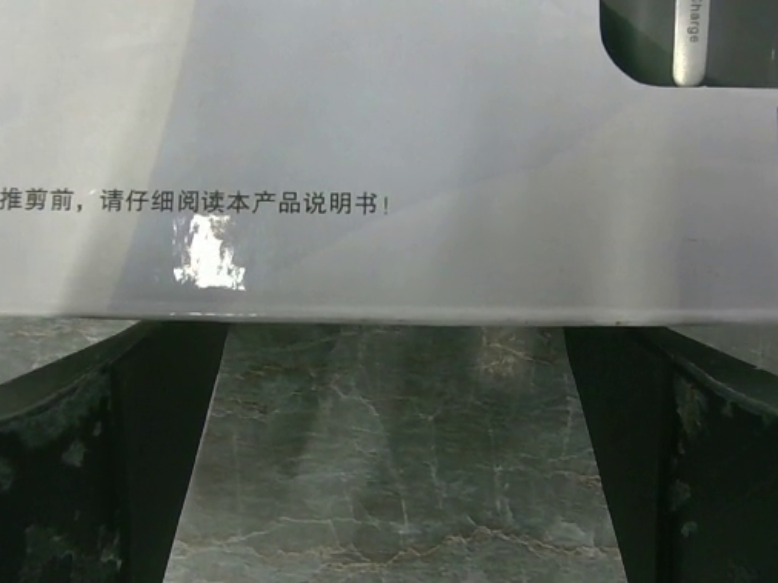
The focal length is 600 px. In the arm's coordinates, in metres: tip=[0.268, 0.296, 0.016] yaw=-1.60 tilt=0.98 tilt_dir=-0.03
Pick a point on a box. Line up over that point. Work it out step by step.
Box: at (231, 82)
Going straight down, the gripper lands at: (393, 299)
Offset right in the picture: about -0.025 m
Offset up in the picture: about 0.036 m
Picture right, in the arm's axes = (cos(yaw), sin(yaw)) = (cos(-1.60), sin(-1.60)) = (-0.029, -1.000)
Picture up, in the arm's axes = (-sin(yaw), cos(yaw)) = (1.000, -0.029)
Move = offset right * picture right + offset up * picture up = -0.025 * (-0.029, -1.000) + 0.036 * (1.000, -0.029) = (0.037, 0.024) m
Target = tip + move = (0.268, 0.296) + (0.037, 0.024) = (0.305, 0.320) m
Length of the move = sqrt(0.037^2 + 0.024^2) = 0.044 m
Already lined up (within 0.02 m)? 0.044 >= 0.02, so no
